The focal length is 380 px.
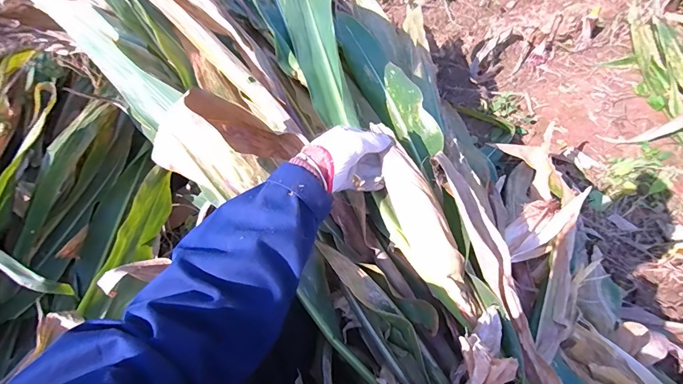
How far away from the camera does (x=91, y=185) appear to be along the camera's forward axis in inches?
37.30

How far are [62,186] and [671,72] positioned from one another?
1.785 m

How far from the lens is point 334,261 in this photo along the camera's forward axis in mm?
503

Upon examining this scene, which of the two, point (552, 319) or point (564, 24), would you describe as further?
point (564, 24)

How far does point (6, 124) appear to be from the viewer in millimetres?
1020

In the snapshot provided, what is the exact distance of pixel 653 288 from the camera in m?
0.907

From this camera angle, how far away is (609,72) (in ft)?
4.208

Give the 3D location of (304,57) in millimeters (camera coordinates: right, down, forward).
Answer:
(-64, -239, 687)

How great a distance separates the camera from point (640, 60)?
127.2 centimetres

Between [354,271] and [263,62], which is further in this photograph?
[263,62]

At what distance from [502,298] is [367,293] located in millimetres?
177

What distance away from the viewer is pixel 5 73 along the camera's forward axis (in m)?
0.952

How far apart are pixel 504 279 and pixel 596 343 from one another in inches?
9.45

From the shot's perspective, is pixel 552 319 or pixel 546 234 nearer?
pixel 552 319

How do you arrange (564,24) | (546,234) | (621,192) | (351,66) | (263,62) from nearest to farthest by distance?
(546,234) → (263,62) → (351,66) → (621,192) → (564,24)

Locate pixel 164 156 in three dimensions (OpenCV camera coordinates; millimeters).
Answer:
(-228, -45, 506)

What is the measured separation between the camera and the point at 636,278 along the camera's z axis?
2.983ft

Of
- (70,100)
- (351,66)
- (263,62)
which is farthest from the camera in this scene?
(70,100)

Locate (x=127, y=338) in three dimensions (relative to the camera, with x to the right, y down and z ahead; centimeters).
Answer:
(-17.2, 11.9, 31.0)

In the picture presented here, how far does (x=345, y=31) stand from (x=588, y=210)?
0.787m

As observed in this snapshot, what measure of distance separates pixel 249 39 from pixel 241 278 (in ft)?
1.579

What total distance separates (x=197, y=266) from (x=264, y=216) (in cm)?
8.4

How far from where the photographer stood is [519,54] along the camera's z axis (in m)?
1.404
